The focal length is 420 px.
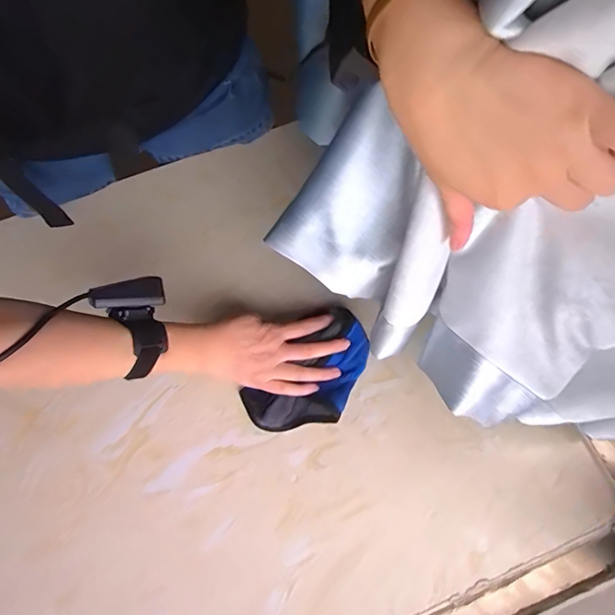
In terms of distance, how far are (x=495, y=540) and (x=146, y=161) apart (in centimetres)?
68.0

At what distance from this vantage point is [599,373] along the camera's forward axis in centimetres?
37.8

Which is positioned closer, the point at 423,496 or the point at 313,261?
the point at 313,261

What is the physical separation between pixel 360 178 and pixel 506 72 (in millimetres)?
146

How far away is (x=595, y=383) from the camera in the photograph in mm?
384

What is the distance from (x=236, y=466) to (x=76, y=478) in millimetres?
189

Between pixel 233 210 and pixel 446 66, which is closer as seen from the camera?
pixel 446 66

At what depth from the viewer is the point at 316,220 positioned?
36.7 centimetres

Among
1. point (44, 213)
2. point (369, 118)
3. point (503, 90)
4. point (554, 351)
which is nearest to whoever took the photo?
point (503, 90)

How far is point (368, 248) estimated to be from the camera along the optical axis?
0.366 metres

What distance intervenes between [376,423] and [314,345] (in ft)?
0.394

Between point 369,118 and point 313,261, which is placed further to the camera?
point 313,261

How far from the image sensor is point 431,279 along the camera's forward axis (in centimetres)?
33.8

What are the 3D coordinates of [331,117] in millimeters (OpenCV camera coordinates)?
(31, -248, 548)

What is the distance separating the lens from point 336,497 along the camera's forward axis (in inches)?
18.56

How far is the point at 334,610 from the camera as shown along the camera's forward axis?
0.443 metres

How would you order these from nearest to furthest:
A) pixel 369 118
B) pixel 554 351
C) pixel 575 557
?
pixel 369 118 < pixel 554 351 < pixel 575 557

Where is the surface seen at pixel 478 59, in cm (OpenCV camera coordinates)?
(8.3, -12.0, 20.3)

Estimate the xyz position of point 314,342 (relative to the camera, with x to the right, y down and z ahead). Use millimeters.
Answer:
(9, 41, 496)

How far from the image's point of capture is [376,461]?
1.593 feet

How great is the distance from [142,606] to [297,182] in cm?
57.7

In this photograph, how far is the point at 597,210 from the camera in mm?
275

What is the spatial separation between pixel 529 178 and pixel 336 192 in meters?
0.157
